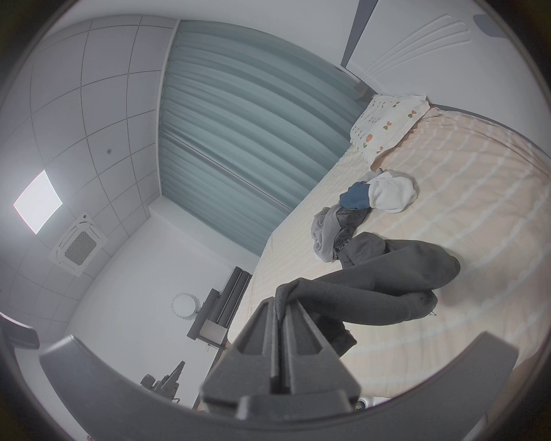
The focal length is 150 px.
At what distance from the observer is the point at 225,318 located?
92.87 inches

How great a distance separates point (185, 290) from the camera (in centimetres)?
258.0

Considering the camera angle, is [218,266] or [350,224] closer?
[350,224]

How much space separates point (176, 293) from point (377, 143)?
11.797 feet

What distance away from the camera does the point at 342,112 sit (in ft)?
3.873

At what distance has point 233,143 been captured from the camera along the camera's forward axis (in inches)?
68.34

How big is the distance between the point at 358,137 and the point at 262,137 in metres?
1.154

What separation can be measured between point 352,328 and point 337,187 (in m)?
0.841

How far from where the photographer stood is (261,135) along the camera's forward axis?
5.169 feet

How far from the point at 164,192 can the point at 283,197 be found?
2.778 meters

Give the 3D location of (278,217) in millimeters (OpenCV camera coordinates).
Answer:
(54, -58, 2363)

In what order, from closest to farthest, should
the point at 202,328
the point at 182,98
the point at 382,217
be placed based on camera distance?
1. the point at 382,217
2. the point at 182,98
3. the point at 202,328

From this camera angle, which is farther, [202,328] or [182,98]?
[202,328]

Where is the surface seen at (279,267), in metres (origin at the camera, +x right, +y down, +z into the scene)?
(0.032, 0.354, 1.095)

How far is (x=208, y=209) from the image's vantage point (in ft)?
9.158

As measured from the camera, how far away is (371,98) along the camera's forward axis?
83.7 cm

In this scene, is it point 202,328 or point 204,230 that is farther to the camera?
point 204,230

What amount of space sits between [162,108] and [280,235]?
8.363 ft

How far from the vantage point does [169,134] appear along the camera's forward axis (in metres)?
1.848

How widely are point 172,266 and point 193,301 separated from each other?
85.8 cm

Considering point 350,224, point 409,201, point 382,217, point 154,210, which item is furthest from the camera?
point 154,210

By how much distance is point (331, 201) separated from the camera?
0.916 metres

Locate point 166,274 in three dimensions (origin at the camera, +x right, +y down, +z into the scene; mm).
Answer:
(-2234, 1105, 2556)
